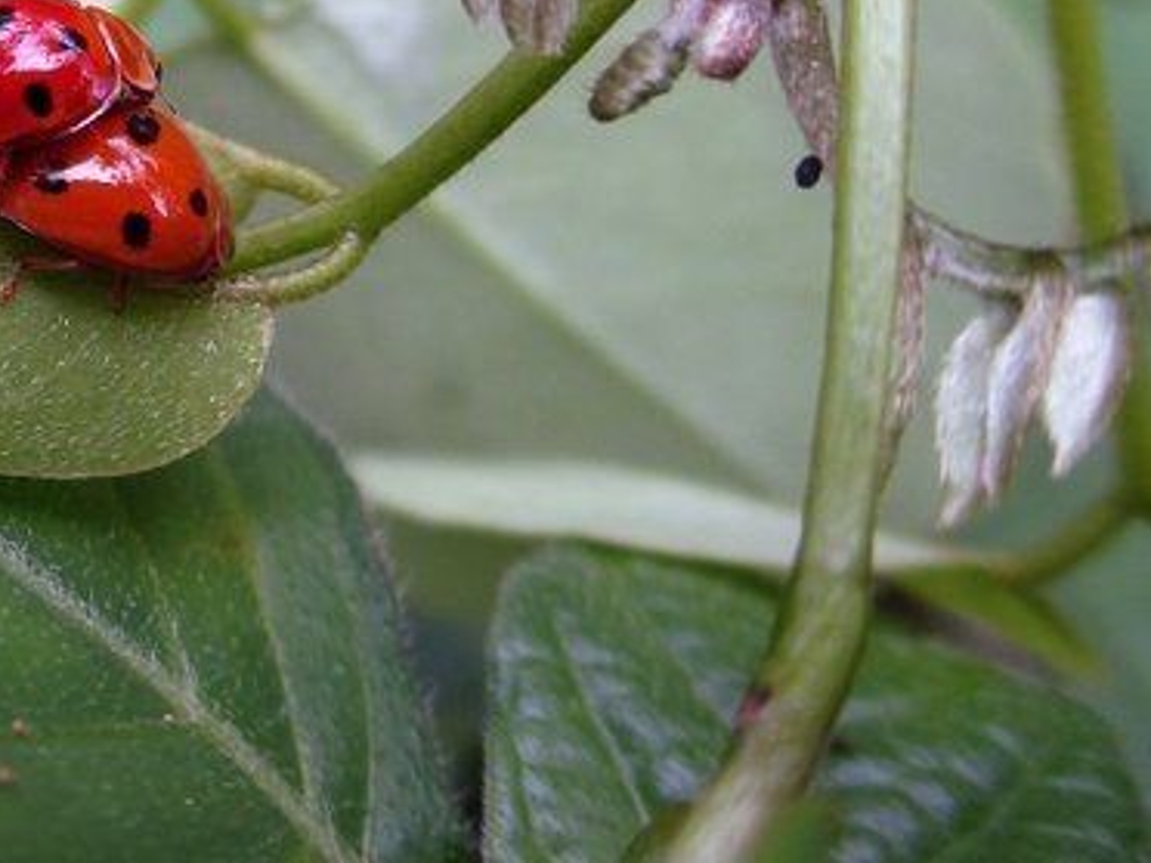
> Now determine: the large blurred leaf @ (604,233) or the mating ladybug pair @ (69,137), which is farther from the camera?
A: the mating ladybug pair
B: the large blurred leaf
B
